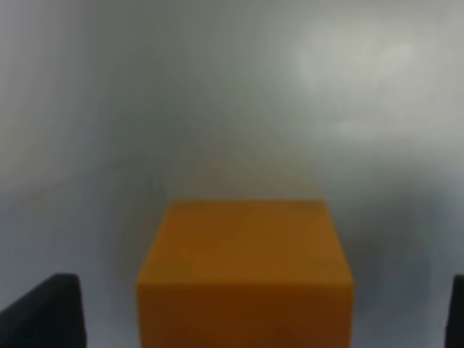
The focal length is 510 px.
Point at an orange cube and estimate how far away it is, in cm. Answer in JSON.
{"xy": [245, 286], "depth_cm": 10.5}
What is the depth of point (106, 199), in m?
0.15
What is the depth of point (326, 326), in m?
0.11
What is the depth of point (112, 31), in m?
0.13
